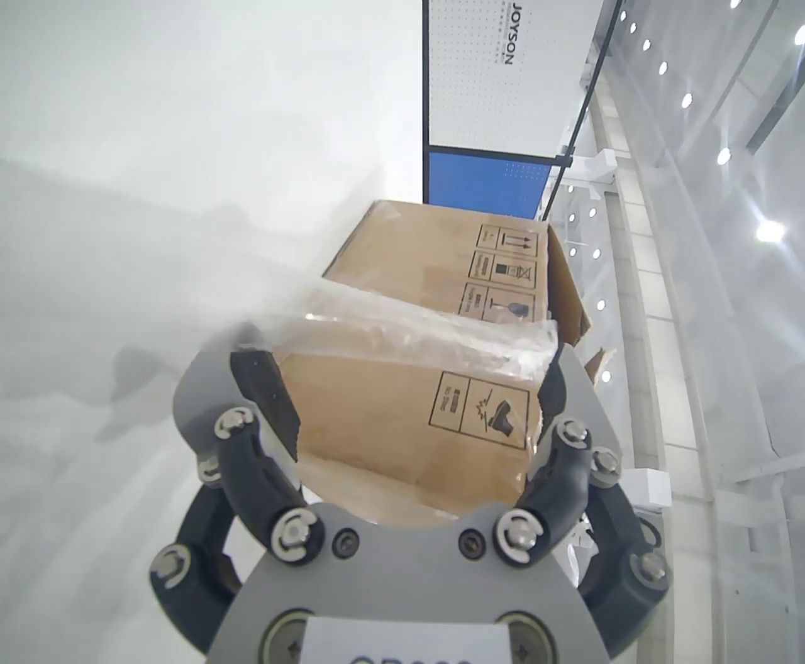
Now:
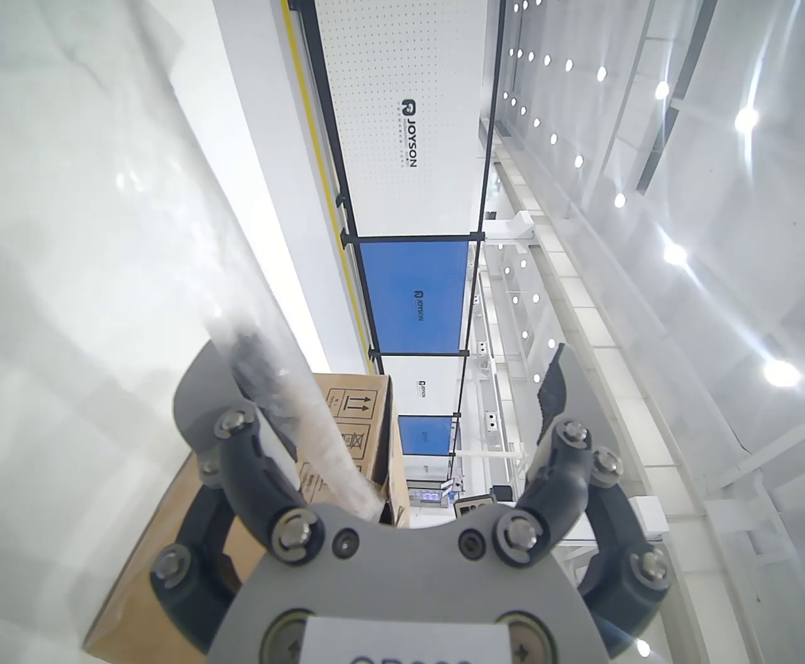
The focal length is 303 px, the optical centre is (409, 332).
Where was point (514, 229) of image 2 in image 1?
[592, 170]
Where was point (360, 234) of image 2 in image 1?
[432, 141]
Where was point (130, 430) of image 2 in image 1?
[296, 195]
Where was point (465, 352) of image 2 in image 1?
hidden
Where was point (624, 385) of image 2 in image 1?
[670, 361]
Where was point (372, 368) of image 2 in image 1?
hidden
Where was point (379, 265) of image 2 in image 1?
[447, 181]
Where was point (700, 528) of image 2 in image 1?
[703, 512]
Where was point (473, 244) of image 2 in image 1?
[556, 170]
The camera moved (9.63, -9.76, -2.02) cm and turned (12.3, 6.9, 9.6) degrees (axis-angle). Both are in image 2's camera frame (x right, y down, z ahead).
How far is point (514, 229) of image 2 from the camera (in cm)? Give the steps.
In image 1: (592, 170)
Lens distortion: small
Without the rotation = (592, 170) rotated by (-12.3, -6.9, -9.6) degrees = (512, 231)
Shift in x = 512 − 514 = -2 px, too small to triangulate
Depth ≈ 1211.0 cm
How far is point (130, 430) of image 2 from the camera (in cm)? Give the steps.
In image 1: (296, 195)
Lens distortion: too large to triangulate
Depth ≈ 19.8 cm
